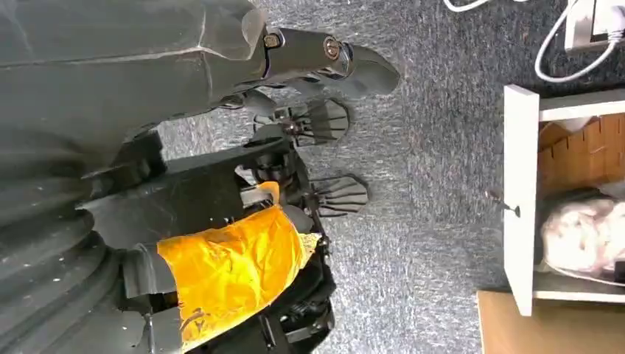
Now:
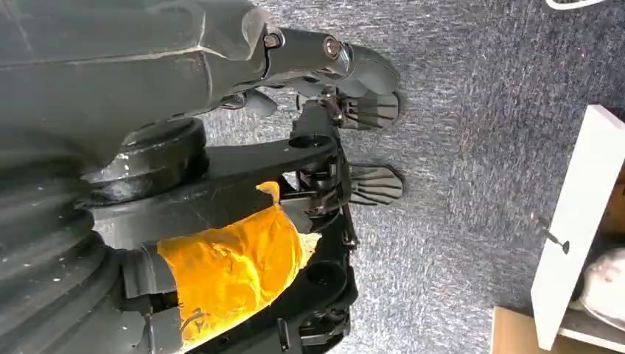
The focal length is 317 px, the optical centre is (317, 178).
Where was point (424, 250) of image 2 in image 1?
[400, 250]
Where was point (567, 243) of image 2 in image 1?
[517, 207]
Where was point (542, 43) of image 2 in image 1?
[455, 41]
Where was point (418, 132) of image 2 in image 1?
[370, 137]
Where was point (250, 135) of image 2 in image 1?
hidden
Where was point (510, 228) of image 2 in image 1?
[471, 210]
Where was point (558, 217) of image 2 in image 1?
[507, 189]
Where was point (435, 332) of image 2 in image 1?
[430, 333]
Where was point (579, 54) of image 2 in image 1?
[485, 45]
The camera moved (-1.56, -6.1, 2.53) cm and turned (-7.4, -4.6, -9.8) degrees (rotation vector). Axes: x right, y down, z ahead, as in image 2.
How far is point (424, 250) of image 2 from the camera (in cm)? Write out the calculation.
In image 1: (400, 250)
Lens distortion: small
Without the rotation = (400, 250) rotated by (7.4, 4.6, 9.8) degrees = (415, 224)
Parallax in y = 224 - 250 = -26 px
Pixels from centre = 224 - 178 = 46 px
Depth = (focal length × move down - pixels from centre × move ahead) / parallax = (317 × (-6.1) - 46 × 2.53) / (-26) = (-1933.7 - 116.38) / (-26) = -2050.08 / (-26) = 78.8 cm
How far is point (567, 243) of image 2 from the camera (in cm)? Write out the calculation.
In image 1: (517, 207)
Lens distortion: small
Without the rotation = (517, 207) rotated by (7.4, 4.6, 9.8) degrees = (547, 204)
Parallax in y = 204 - 243 = -39 px
Pixels from centre = 204 - 178 = 26 px
Depth = (focal length × move down - pixels from centre × move ahead) / parallax = (317 × (-6.1) - 26 × 2.53) / (-39) = (-1933.7 - 65.78) / (-39) = -1999.48 / (-39) = 51.3 cm
